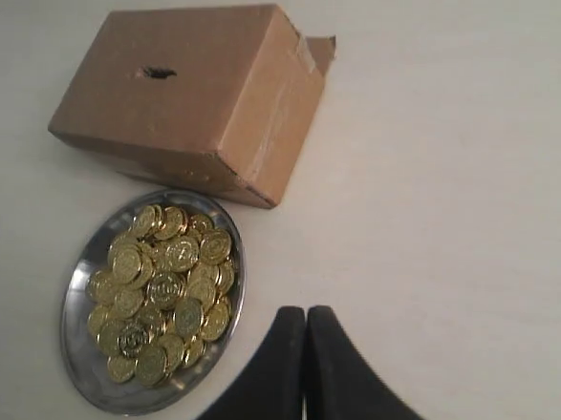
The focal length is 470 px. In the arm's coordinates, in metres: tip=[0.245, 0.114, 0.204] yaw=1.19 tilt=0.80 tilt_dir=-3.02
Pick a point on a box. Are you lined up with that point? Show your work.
Box: pixel (190, 94)
Spot straight below the gripper: (450, 361)
Error right in the image ≈ -0.165 m
Error up in the image ≈ 0.195 m
Image right, in the arm's axes = (cos(yaw), sin(yaw)) = (cos(1.19), sin(1.19)) = (0.372, 0.928)
Image up, in the arm's axes = (-sin(yaw), cos(yaw)) = (-0.928, 0.372)
Move = error right × image right + error up × image up = -0.165 × (0.372, 0.928) + 0.195 × (-0.928, 0.372) = (-0.242, -0.081) m
Target = tip + move = (0.245, 0.114) + (-0.242, -0.081) = (0.003, 0.033) m
Length of the move = √((-0.242)² + (-0.081)²) = 0.255 m
Lined up (within 0.02 m)? 0.255 ≥ 0.02, so no
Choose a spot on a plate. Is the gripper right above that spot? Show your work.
Plate: pixel (79, 367)
Spot straight below the gripper: (450, 361)
Error right in the image ≈ -0.329 m
Error up in the image ≈ -0.007 m
Image right, in the arm's axes = (cos(yaw), sin(yaw)) = (cos(1.19), sin(1.19)) = (0.372, 0.928)
Image up, in the arm's axes = (-sin(yaw), cos(yaw)) = (-0.928, 0.372)
Move = error right × image right + error up × image up = -0.329 × (0.372, 0.928) + (-0.007) × (-0.928, 0.372) = (-0.116, -0.308) m
Target = tip + move = (0.245, 0.114) + (-0.116, -0.308) = (0.129, -0.194) m
Length of the move = √((-0.116)² + (-0.308)²) = 0.329 m
Lined up (within 0.02 m)? 0.329 ≥ 0.02, so no
